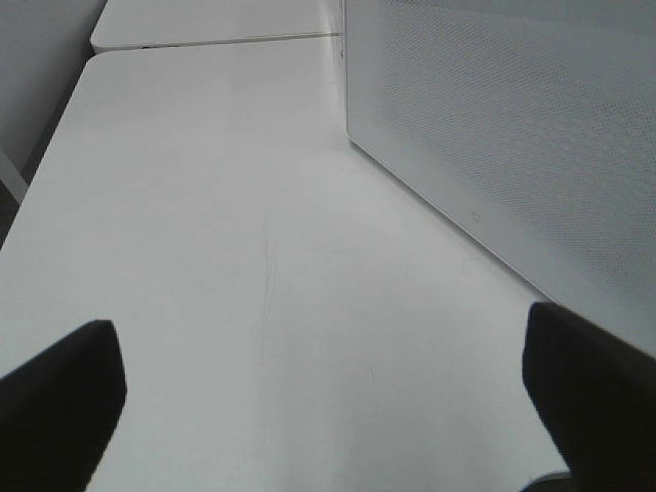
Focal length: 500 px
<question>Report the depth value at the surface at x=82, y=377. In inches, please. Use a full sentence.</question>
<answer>From where the picture was taken, the surface at x=82, y=377 is about 4.0 inches away.</answer>
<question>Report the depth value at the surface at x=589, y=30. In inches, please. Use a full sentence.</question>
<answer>From where the picture was taken, the surface at x=589, y=30 is about 10.8 inches away.</answer>
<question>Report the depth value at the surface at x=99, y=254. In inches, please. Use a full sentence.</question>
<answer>From where the picture was taken, the surface at x=99, y=254 is about 18.9 inches away.</answer>
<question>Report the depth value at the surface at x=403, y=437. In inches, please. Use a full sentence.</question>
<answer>From where the picture was taken, the surface at x=403, y=437 is about 14.0 inches away.</answer>
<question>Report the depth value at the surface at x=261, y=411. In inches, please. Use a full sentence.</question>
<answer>From where the picture was taken, the surface at x=261, y=411 is about 14.7 inches away.</answer>
